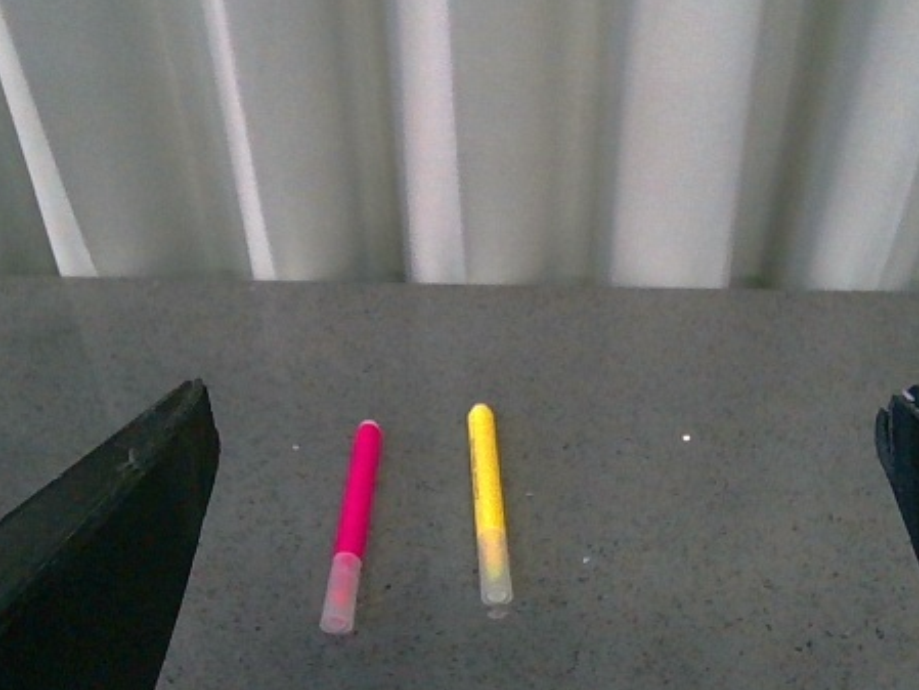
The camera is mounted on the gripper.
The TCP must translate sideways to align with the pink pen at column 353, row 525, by 7.0 centimetres to the left.
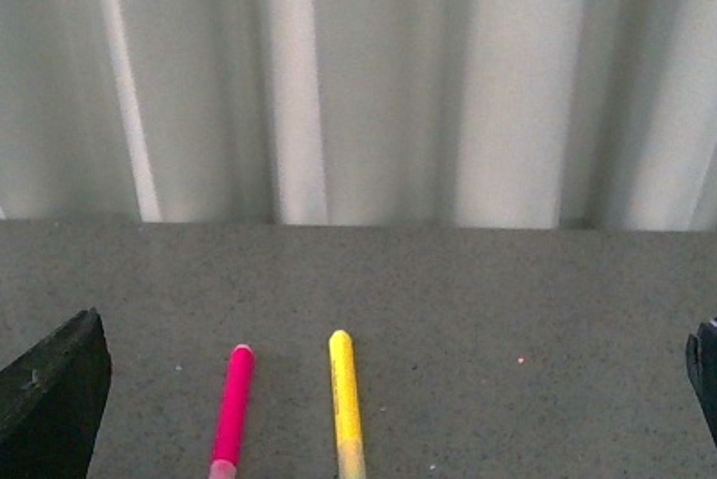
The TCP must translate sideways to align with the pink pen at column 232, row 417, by 7.0 centimetres to the left.
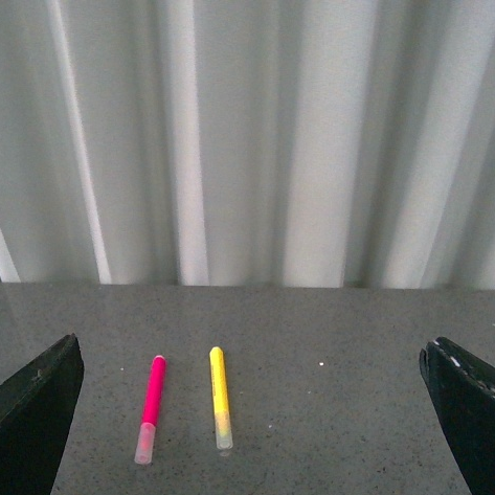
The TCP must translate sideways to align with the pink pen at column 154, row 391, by 7.1 centimetres to the left.
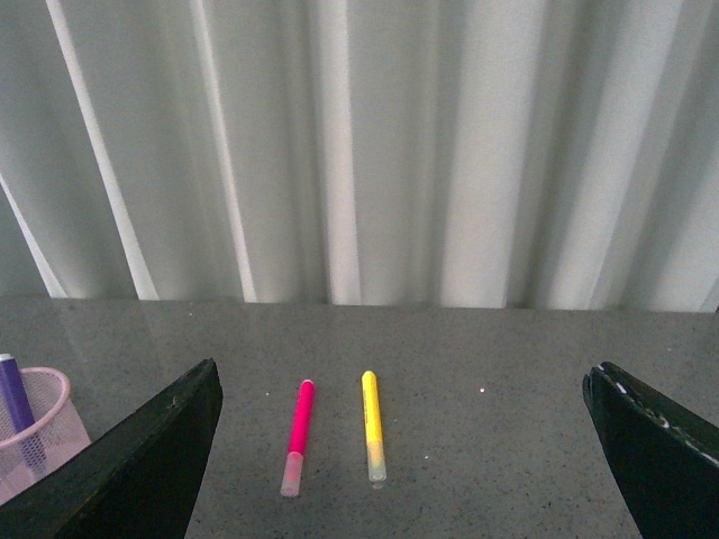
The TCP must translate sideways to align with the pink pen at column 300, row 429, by 6.7 centimetres to the left.
